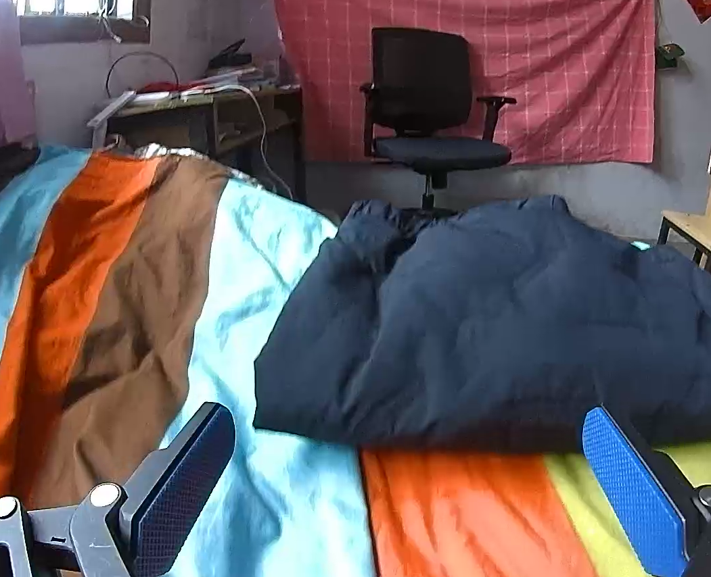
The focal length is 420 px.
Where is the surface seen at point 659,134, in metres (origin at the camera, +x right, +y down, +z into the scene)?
(1.539, -0.811, 1.605)

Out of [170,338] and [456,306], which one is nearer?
[456,306]

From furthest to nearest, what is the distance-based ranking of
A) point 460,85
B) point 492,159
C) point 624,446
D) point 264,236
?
point 460,85, point 492,159, point 264,236, point 624,446

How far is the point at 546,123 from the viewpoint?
1683 millimetres

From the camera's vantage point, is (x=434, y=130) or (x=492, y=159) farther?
(x=434, y=130)

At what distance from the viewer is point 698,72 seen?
4.587 ft

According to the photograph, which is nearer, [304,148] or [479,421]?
[479,421]

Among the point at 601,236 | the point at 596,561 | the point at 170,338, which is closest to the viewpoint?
the point at 596,561

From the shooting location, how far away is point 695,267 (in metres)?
0.374

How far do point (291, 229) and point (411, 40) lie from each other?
133.2 centimetres

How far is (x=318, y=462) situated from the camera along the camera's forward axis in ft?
1.030

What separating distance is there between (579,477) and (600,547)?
0.213 ft

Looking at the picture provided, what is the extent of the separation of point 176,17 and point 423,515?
1.584 m

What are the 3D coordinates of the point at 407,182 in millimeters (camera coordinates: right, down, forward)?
(240, -500, 1907)

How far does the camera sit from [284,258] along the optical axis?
1.755 feet

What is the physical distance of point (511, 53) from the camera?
5.089ft

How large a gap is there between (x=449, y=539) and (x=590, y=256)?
0.252 meters

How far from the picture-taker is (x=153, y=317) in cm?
47.0

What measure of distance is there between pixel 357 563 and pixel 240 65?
5.337 feet

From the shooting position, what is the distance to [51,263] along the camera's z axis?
1.499 feet

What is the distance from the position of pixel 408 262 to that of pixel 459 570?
250 mm

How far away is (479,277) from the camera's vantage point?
312 millimetres

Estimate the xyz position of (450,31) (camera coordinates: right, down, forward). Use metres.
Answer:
(0.385, -1.130, 1.533)
